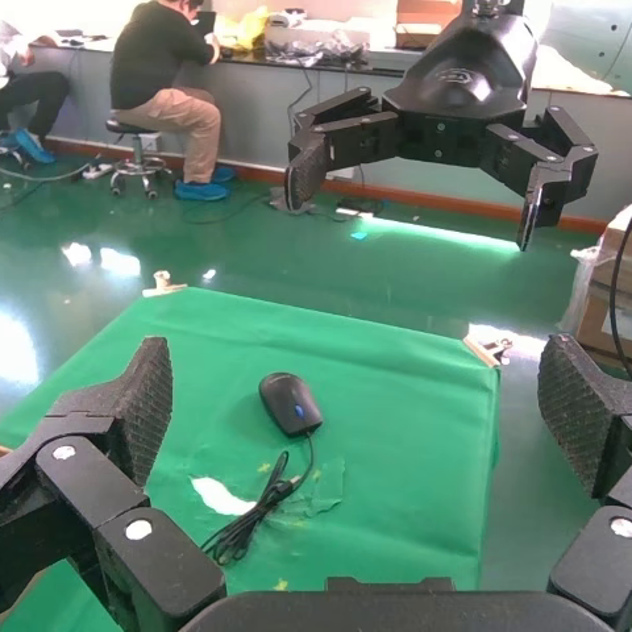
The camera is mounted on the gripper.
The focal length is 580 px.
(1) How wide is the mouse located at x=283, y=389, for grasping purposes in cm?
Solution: ~5.9 centimeters
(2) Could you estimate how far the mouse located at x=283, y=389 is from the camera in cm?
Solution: ~74.8 centimeters
